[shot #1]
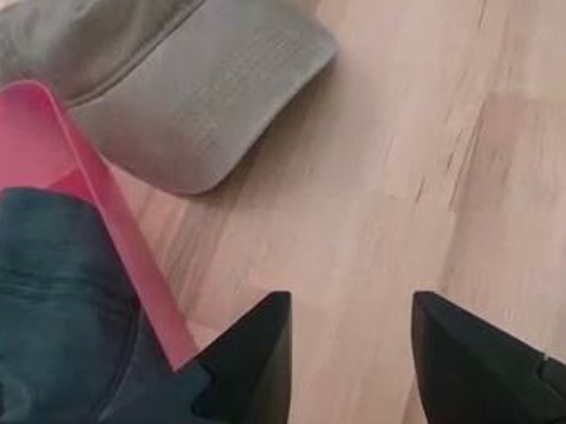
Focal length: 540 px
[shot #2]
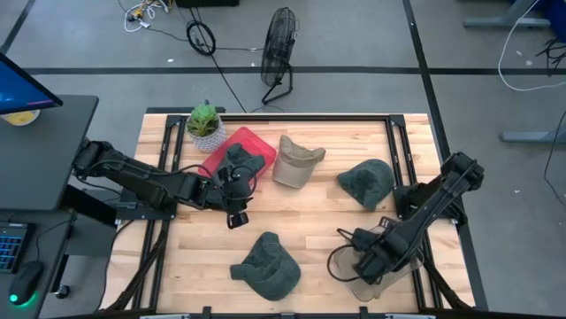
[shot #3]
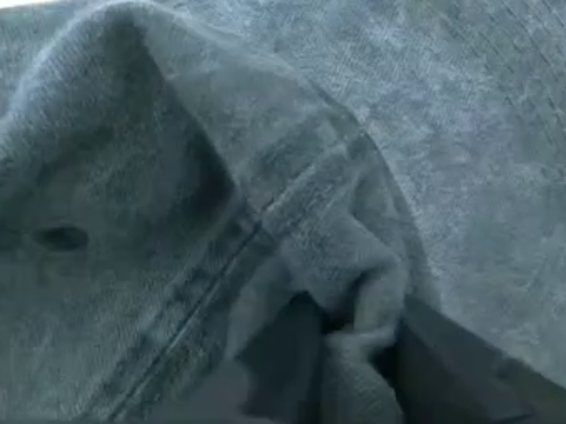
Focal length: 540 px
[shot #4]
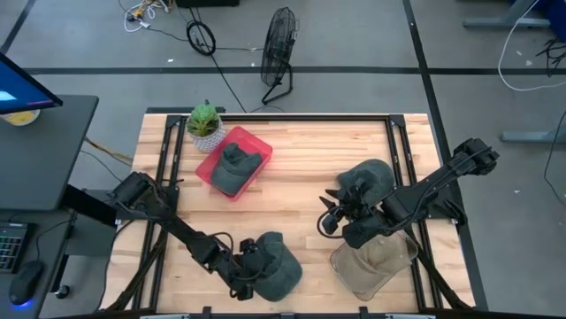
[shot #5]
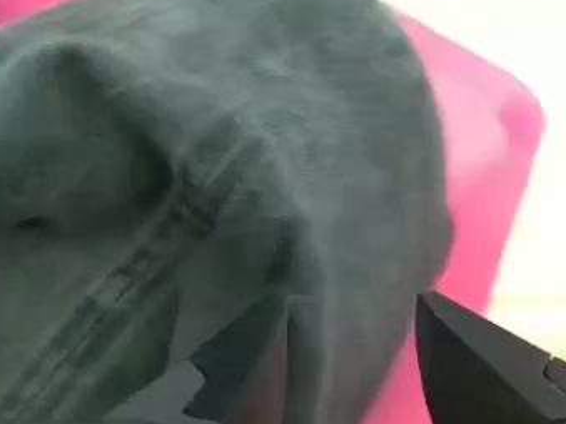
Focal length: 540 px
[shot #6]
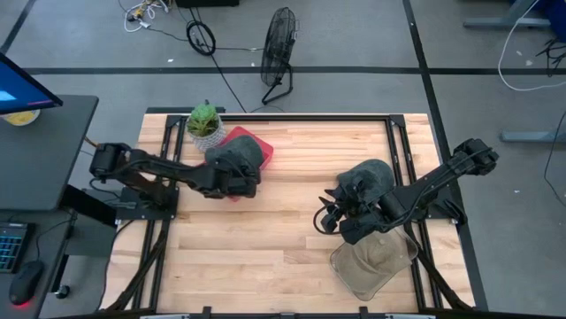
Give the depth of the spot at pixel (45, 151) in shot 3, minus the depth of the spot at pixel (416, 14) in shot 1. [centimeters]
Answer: -21.9
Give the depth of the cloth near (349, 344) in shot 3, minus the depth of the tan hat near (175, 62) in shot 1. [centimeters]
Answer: -19.3
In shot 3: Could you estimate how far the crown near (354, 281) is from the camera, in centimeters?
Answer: 9.6
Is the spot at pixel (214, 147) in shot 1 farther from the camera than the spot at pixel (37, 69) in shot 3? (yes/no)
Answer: Yes.
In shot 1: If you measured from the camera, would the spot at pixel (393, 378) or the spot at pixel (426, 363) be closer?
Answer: spot at pixel (426, 363)
